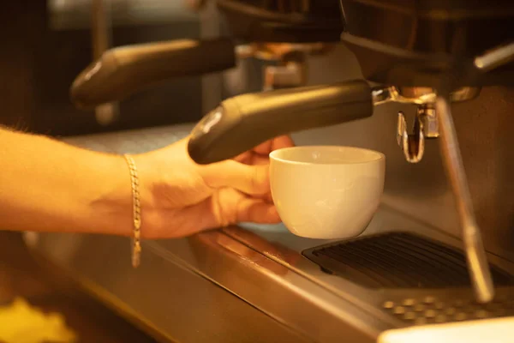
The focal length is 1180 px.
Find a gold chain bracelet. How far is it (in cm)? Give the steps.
Position in the image: (135, 212)
Opposite edges: (129, 155), (137, 266)
Size in pixels = sqrt((137 - 129)^2 + (266 - 155)^2) = 111 px
Physical size: about 9.0 cm
Distance from the camera = focal length * physical size / size in pixels = 1180 * 9.0 / 111 = 95.7 cm
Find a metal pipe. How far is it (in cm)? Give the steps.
Position in the image: (464, 205)
Opposite edges: (439, 97), (487, 301)
Size in pixels = sqrt((487 - 439)^2 + (301 - 97)^2) = 210 px
Physical size: about 13.1 cm
Distance from the camera = focal length * physical size / size in pixels = 1180 * 13.1 / 210 = 73.6 cm
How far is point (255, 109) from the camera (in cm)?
77.1
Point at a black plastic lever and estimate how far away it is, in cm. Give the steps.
Position in the image: (275, 117)
Opposite edges: (189, 141), (369, 92)
Size in pixels = sqrt((369 - 189)^2 + (141 - 92)^2) = 187 px
Physical size: about 12.3 cm
Distance from the camera = focal length * physical size / size in pixels = 1180 * 12.3 / 187 = 77.6 cm
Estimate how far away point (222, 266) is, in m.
0.88
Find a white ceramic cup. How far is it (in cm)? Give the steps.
Position in the image: (326, 189)
Opposite edges: (271, 188), (383, 189)
Size in pixels = sqrt((383 - 271)^2 + (189 - 188)^2) = 112 px
Physical size: about 8.1 cm
Distance from the camera = focal length * physical size / size in pixels = 1180 * 8.1 / 112 = 85.3 cm
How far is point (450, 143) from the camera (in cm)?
74.7
